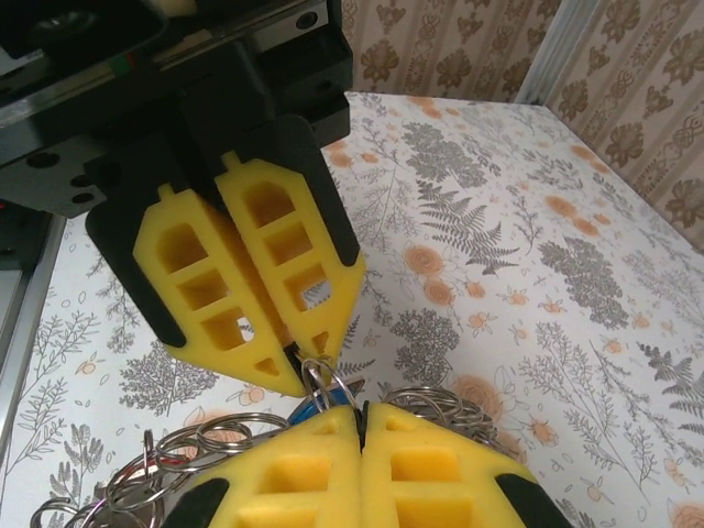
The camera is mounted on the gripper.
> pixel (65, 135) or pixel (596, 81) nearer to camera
pixel (65, 135)
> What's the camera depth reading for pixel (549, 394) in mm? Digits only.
347
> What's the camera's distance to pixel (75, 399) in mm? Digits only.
274
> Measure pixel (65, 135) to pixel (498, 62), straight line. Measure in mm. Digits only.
827
